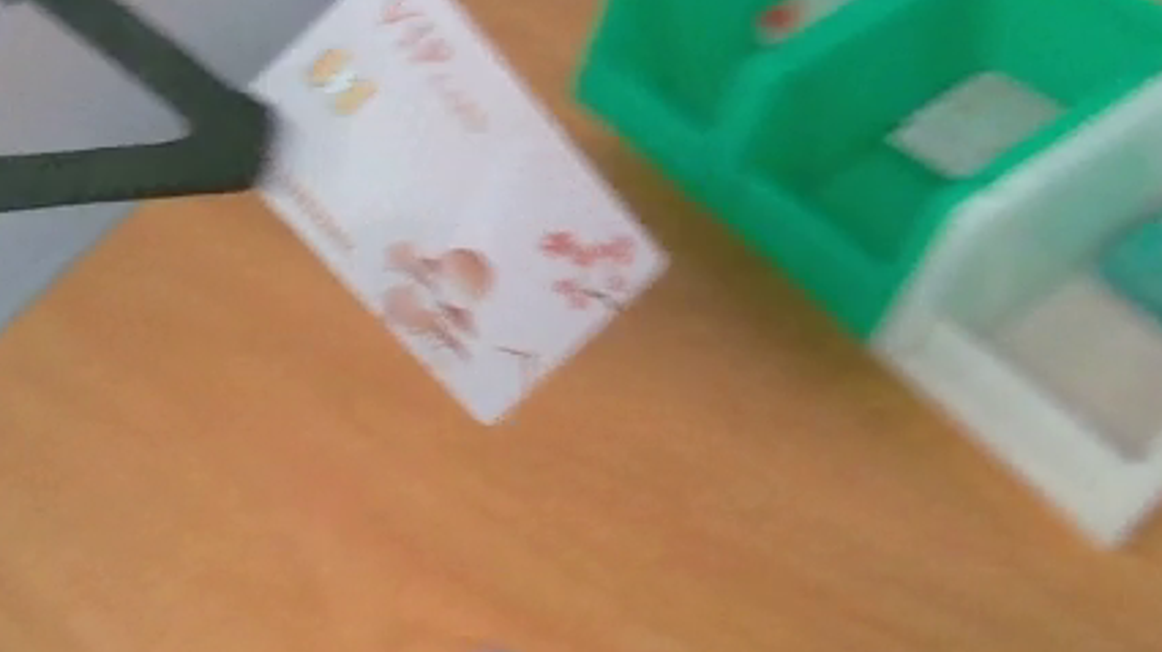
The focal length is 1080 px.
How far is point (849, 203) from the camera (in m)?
0.520
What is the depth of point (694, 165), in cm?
51.5
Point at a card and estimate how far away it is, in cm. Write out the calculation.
Position in the image: (429, 181)
Opposite edges: (302, 35), (583, 344)
Span in pixels = √((583 - 302)² + (344 - 35)²) = 418 px
Actual span ≈ 8.2 cm
Distance = focal length · actual span / span in pixels = 1080 · 8.2 / 418 = 21.2 cm
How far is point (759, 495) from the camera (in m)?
0.446
